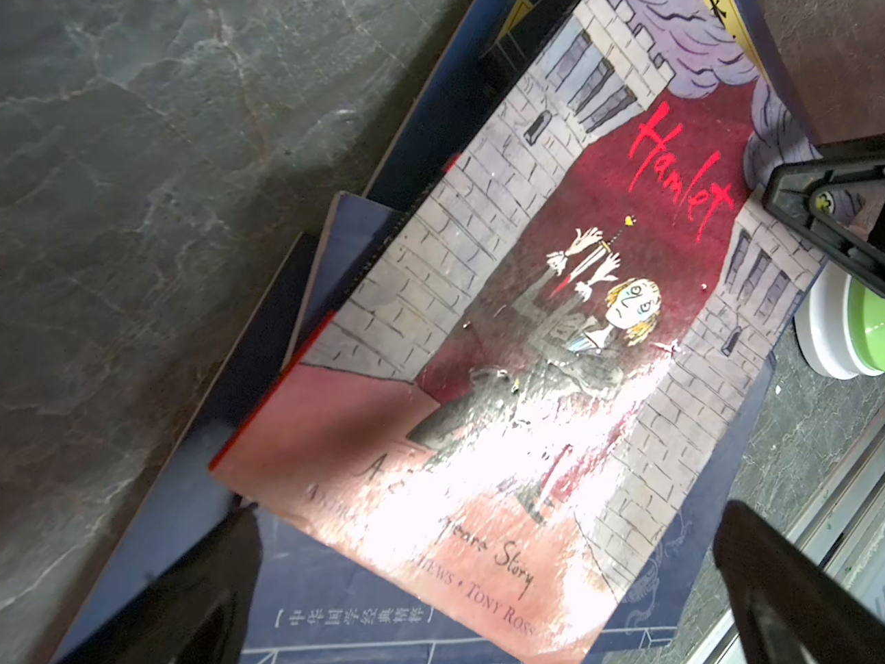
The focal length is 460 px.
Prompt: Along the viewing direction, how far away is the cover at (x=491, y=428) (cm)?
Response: 14.1 cm

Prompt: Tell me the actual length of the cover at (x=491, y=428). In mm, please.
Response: 201 mm

